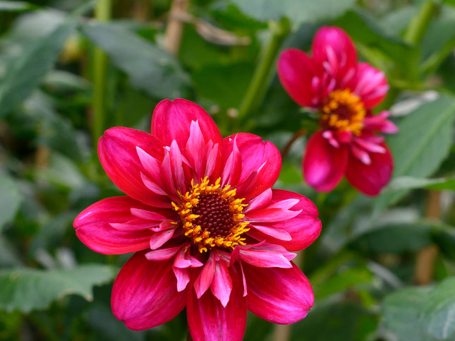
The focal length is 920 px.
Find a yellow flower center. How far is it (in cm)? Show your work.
Pixel: (212, 216)
Endpoints: (189, 190), (240, 243)
Apparent size = √((240 − 189)² + (243 − 190)²) = 74 px
Physical size ≈ 2.8 cm
Depth = focal length × physical size / apparent size = 920 × 2.8 / 74 = 34.8 cm
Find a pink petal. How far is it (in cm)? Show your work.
Pixel: (109, 234)
Endpoints: (73, 223), (157, 226)
Apparent size = √((157 − 73)² + (226 − 223)²) = 84 px
Physical size ≈ 3.1 cm
Depth = focal length × physical size / apparent size = 920 × 3.1 / 84 = 34.0 cm
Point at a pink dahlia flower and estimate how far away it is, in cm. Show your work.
Pixel: (200, 228)
Endpoints: (126, 128), (281, 323)
Apparent size = √((281 − 126)² + (323 − 128)²) = 249 px
Physical size ≈ 9.3 cm
Depth = focal length × physical size / apparent size = 920 × 9.3 / 249 = 34.4 cm
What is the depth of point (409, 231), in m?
0.599
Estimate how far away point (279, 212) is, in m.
0.345
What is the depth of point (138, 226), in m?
0.335
